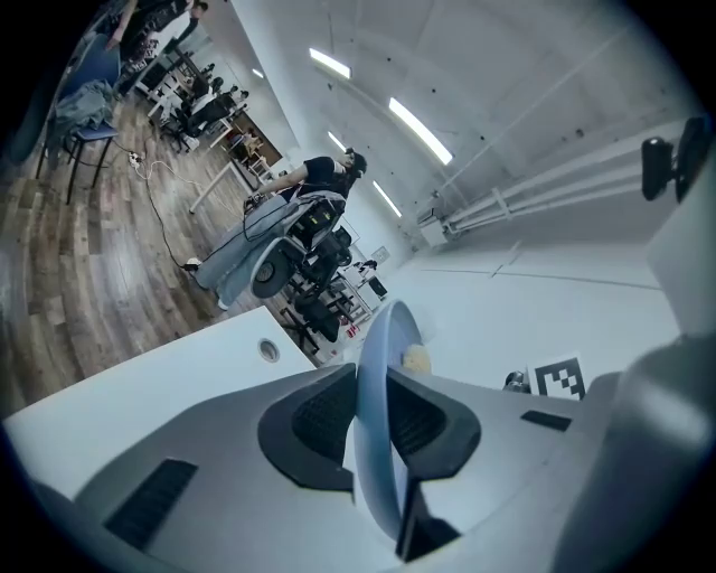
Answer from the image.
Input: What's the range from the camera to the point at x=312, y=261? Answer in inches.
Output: 87.7 in
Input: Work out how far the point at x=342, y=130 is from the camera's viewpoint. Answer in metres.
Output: 4.223 m
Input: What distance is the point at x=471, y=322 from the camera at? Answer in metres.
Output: 1.213 m
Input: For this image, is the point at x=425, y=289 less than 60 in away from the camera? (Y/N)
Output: N
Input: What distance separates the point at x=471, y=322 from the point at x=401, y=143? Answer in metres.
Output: 3.864 m
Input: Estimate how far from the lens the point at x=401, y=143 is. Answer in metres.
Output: 3.034 m
